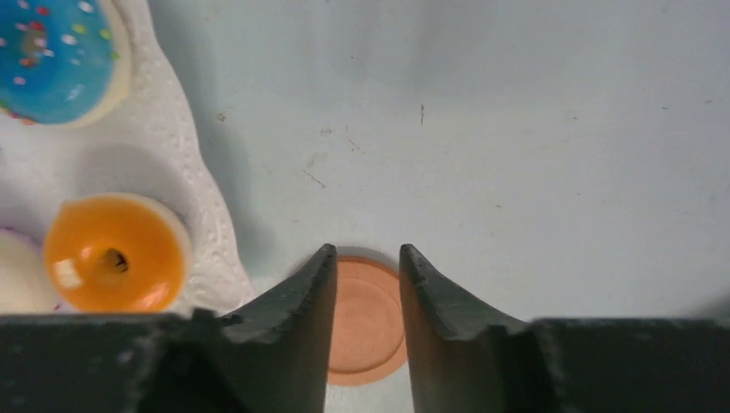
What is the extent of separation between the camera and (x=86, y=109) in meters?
0.156

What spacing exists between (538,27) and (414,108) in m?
0.073

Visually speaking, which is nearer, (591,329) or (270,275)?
(591,329)

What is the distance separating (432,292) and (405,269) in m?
0.046

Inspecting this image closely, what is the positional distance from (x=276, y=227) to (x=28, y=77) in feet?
0.400

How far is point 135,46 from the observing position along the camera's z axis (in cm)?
16.4

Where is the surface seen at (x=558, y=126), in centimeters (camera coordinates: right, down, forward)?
(10.2, -4.4, 19.8)

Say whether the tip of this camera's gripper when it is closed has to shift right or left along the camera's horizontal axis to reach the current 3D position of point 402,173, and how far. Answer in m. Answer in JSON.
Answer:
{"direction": "right", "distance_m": 0.019}

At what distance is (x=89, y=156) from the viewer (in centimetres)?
18.3

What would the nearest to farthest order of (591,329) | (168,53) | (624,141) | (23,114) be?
(591,329) → (23,114) → (168,53) → (624,141)

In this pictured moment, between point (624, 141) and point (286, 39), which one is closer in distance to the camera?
point (286, 39)

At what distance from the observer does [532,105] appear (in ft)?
0.639

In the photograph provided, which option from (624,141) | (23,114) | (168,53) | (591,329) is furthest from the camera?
(624,141)

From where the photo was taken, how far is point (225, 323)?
0.075 metres

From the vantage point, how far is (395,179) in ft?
0.671

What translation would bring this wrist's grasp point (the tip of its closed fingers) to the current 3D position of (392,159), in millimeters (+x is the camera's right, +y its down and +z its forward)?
(14, -44, 52)

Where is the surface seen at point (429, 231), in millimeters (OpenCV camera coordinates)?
(35, 14, 214)

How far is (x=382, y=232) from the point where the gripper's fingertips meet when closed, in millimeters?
65

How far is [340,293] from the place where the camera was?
221 millimetres

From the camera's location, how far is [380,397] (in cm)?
25.1

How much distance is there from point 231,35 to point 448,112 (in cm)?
11.5

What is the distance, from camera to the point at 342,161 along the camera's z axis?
0.658ft

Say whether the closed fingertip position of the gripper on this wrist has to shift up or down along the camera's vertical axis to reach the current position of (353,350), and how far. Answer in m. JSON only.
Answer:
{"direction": "down", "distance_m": 0.074}

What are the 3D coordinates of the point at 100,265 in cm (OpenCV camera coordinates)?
(-13.1, 2.8, 17.9)

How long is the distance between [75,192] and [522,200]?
0.791 feet

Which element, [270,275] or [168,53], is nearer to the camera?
[168,53]

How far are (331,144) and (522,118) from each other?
10.3 cm
